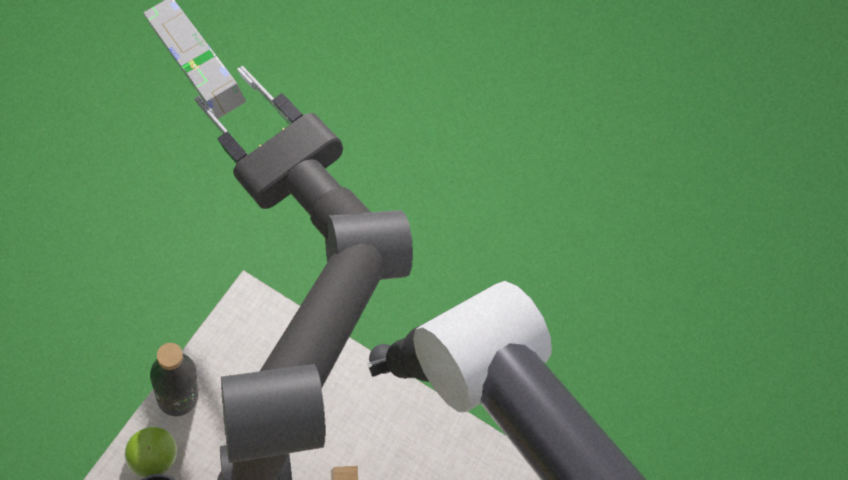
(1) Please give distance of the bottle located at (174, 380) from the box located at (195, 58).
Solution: Approximately 42 centimetres
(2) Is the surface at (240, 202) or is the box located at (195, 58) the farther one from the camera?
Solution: The surface at (240, 202)
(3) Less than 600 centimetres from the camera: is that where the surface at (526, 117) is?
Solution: Yes
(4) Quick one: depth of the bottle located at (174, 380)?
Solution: Approximately 103 centimetres
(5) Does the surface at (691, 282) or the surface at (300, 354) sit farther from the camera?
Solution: The surface at (691, 282)
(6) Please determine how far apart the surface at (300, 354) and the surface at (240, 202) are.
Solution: Approximately 168 centimetres
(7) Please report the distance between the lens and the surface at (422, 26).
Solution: Approximately 274 centimetres
